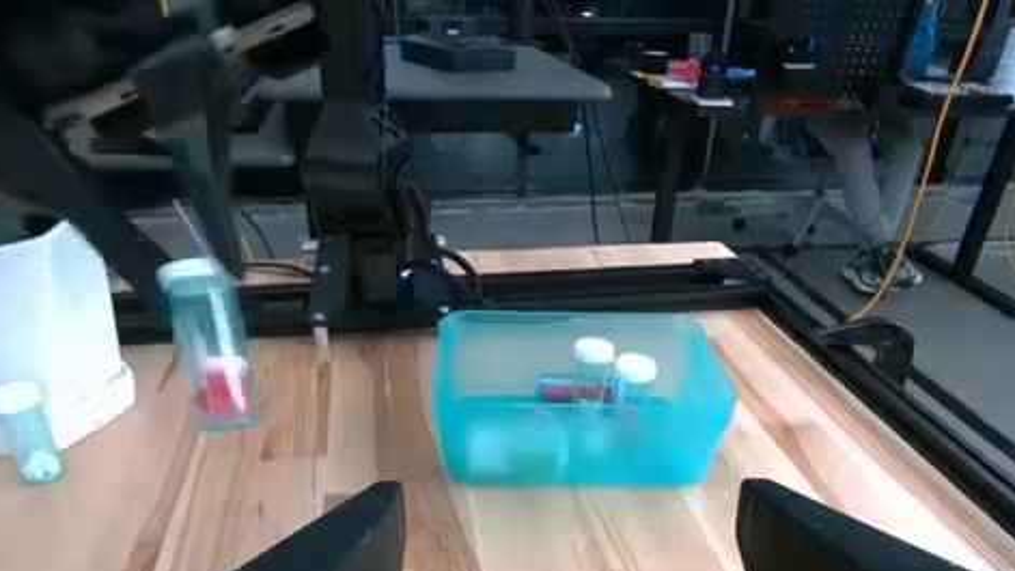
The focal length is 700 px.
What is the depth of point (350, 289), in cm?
60.8
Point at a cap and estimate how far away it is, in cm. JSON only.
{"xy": [636, 367], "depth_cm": 44.2}
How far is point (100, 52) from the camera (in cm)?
22.4
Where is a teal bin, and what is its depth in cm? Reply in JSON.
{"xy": [522, 442], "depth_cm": 41.6}
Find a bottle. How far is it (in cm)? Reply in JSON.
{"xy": [195, 281], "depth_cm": 24.2}
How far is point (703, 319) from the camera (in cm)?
64.3
